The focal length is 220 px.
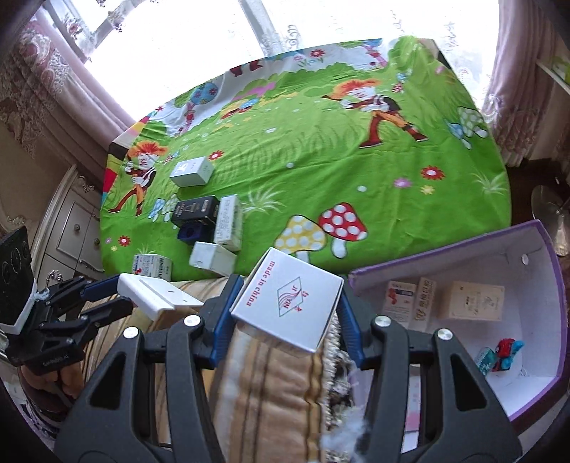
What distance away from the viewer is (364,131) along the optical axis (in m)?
0.329

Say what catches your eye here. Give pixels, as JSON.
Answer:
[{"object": "purple-rimmed open box", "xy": [534, 231]}]

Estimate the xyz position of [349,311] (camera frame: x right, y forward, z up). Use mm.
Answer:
(26, 87, -39)

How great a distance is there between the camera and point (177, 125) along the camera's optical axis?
60.3cm

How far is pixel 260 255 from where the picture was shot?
277 millimetres

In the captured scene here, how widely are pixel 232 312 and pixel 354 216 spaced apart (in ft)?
0.687

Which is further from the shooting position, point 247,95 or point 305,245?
point 247,95

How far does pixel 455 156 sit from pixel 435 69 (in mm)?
177

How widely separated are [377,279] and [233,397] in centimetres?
19.4

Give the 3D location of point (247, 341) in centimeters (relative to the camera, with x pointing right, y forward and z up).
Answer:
(-3.3, 15.5, -9.6)

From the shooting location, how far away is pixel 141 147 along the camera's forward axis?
526 mm

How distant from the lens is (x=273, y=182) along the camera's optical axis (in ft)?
1.094

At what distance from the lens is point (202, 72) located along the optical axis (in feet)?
2.060

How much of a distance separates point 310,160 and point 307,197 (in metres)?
0.070

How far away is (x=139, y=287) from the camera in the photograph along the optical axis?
14.4cm

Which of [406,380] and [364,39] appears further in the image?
[364,39]

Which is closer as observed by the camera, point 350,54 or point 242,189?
point 242,189

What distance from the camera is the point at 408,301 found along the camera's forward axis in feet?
0.797
